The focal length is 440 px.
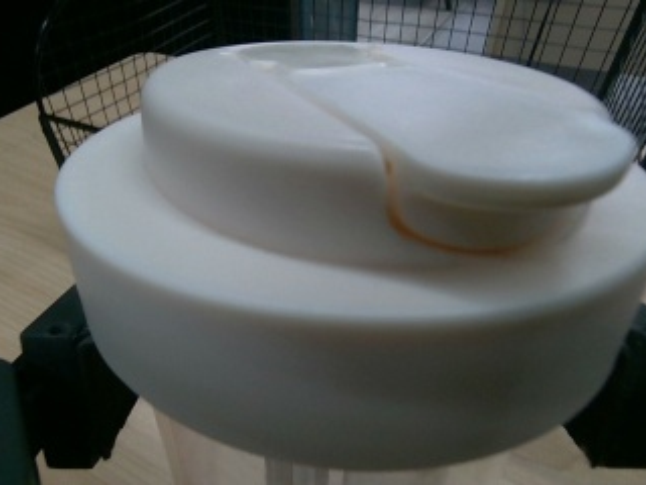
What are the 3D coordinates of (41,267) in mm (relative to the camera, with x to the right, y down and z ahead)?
(-207, 19, 307)

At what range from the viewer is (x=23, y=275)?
0.300 m

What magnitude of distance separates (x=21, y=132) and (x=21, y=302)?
26.5cm

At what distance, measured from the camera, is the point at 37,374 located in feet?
0.212

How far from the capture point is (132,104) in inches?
19.96

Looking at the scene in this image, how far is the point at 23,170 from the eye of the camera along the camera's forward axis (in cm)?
39.9

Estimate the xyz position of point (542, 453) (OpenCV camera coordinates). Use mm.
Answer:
(107, 103, 222)

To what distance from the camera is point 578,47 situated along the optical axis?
1.345m

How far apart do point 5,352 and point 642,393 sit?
30.9cm

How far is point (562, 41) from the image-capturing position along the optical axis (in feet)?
4.526

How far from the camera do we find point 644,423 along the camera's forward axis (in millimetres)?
71

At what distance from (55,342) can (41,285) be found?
281mm

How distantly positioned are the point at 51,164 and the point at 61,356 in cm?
42.2

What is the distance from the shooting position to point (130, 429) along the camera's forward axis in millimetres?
223

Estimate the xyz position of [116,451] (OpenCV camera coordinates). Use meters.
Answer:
(-0.105, 0.106, 0.215)

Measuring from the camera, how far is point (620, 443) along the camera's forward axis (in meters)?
0.072
